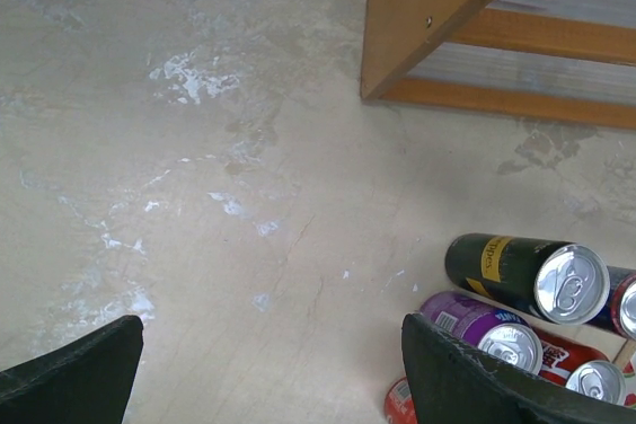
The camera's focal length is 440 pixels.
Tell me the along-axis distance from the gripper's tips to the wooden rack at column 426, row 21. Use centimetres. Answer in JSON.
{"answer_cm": 19.2}
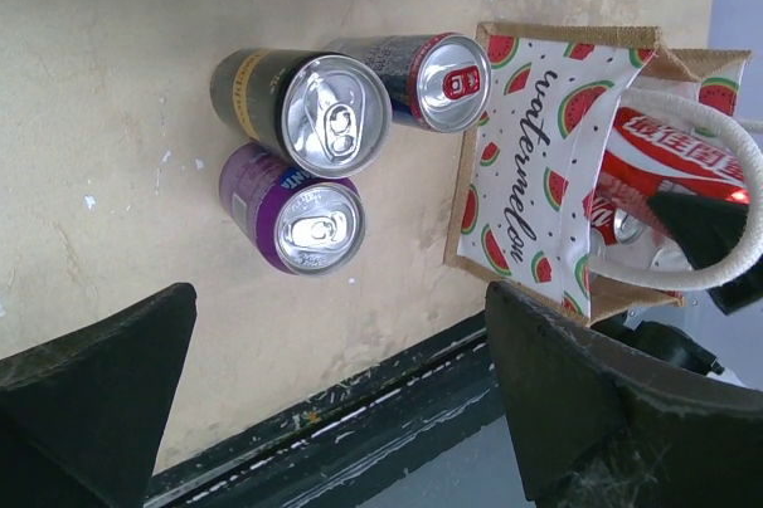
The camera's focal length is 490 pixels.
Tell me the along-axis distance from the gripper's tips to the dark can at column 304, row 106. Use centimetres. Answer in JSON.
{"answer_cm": 9.2}
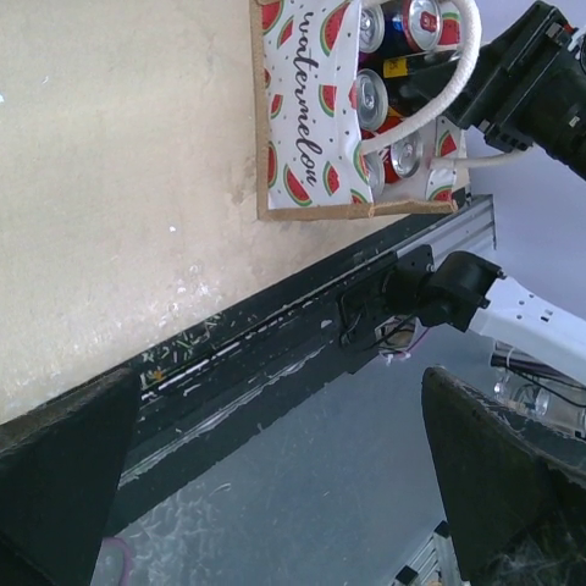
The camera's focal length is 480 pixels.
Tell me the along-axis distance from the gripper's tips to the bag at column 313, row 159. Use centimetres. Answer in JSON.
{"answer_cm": 30.3}
